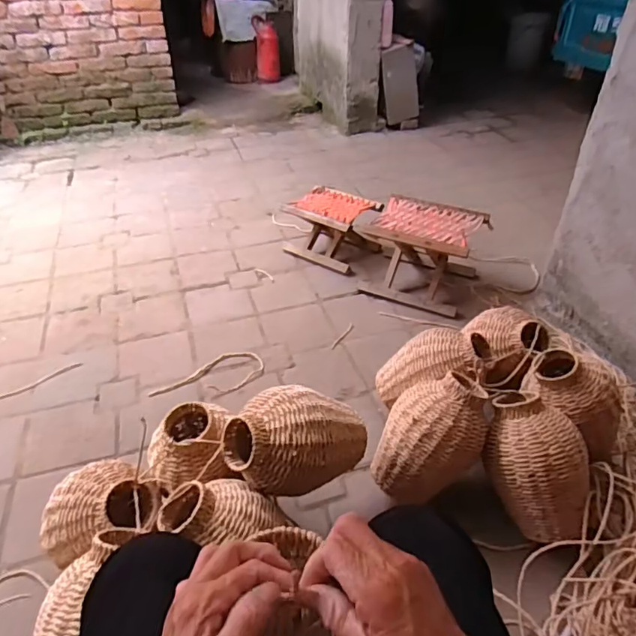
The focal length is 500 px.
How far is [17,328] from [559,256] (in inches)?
64.55

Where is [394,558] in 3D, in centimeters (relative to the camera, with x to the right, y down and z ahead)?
(4.9, 15.4, 31.8)

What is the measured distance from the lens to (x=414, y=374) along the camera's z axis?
1057 millimetres

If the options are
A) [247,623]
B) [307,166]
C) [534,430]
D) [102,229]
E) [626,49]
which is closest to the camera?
[247,623]

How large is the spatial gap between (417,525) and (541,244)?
2046 mm

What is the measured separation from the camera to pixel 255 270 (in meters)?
1.74

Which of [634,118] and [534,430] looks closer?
[534,430]

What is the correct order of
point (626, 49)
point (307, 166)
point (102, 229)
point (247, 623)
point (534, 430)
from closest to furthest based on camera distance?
point (247, 623), point (534, 430), point (626, 49), point (102, 229), point (307, 166)

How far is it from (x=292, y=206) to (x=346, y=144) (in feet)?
4.13

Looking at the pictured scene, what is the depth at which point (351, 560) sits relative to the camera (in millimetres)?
313

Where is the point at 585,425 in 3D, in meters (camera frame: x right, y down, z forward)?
(0.532, 0.214, 0.989)

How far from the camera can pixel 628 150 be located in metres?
1.15

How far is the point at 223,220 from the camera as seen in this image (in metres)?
2.08

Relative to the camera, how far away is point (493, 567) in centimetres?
96.6

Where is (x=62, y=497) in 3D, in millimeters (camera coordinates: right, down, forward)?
(-393, 277, 765)

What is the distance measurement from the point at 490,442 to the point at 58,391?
104.5 cm

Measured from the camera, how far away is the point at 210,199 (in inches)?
89.01

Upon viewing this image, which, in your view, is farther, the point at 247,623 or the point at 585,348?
the point at 585,348

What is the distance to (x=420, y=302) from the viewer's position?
5.152 feet

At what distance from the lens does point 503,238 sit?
7.797 ft

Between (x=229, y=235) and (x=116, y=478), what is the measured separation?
1292 millimetres

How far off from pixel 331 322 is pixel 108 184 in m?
1.49
